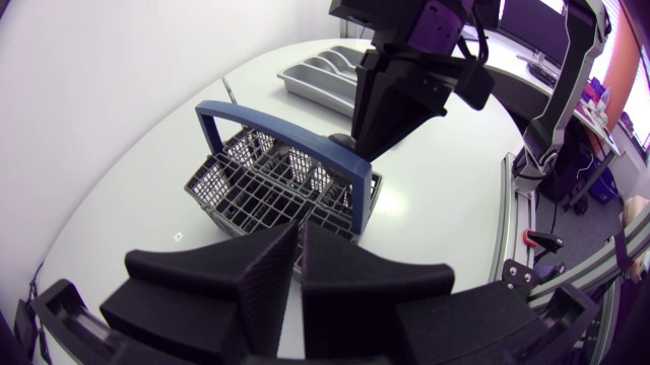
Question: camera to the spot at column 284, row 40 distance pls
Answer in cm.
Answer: 92.1cm

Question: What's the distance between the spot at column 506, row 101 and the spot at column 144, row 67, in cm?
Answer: 270.1cm

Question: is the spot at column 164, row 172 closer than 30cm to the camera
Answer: no

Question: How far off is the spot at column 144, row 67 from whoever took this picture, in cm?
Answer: 47.1cm

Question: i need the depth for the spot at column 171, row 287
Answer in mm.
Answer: 37mm

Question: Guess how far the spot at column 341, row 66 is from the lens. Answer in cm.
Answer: 67.2cm

